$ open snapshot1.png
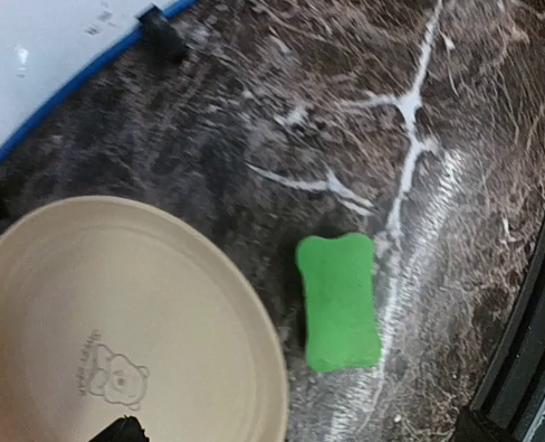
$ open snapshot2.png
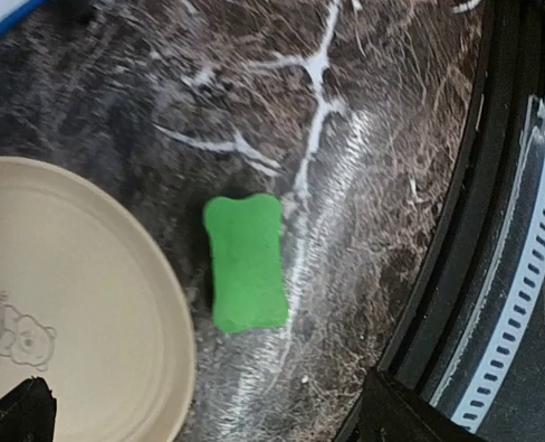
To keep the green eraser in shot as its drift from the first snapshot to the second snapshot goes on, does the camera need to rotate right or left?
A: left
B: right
A: left
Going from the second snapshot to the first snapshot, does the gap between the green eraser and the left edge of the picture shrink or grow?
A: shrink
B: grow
B: grow
